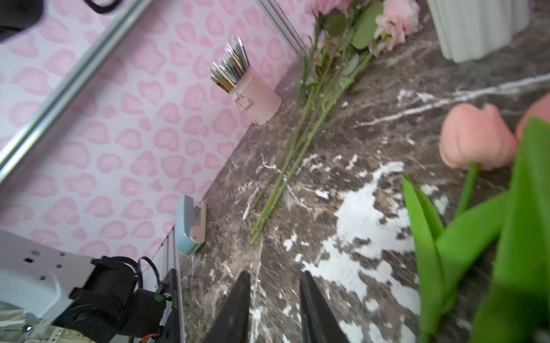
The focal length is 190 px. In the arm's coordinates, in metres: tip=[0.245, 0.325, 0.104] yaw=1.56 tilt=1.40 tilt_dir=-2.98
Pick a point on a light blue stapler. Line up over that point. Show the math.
Light blue stapler: pixel (190, 231)
Going straight down, the gripper lands at: (368, 324)
Gap right in the image ~ -0.303 m
Gap up in the image ~ 0.190 m
Image right, in the arm's axes = (cos(yaw), sin(yaw)) = (cos(1.56), sin(1.56)) = (0.011, 1.000)
Image up, in the arm's axes = (-sin(yaw), cos(yaw)) = (-1.000, 0.011)
Move = gap right * image right + gap up * image up = -0.303 * (0.011, 1.000) + 0.190 * (-1.000, 0.011) = (-0.193, -0.301) m
Target = tip + move = (0.245, 0.325) + (-0.193, -0.301) = (0.052, 0.024) m
Length of the move = sqrt((-0.193)**2 + (-0.301)**2) = 0.358 m
Already lined up (within 0.02 m)? 0.358 >= 0.02, so no
